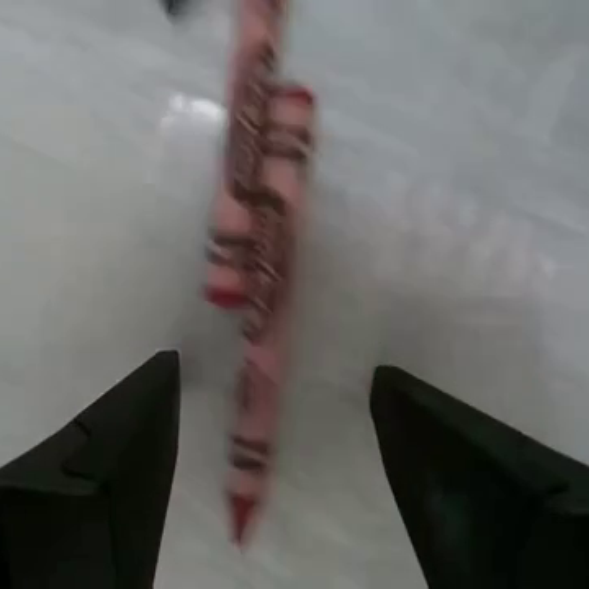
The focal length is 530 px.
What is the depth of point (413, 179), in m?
0.092
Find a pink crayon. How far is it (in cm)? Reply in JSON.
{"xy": [290, 116], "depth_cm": 9.4}
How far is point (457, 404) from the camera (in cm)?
8.3
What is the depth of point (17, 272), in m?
0.101
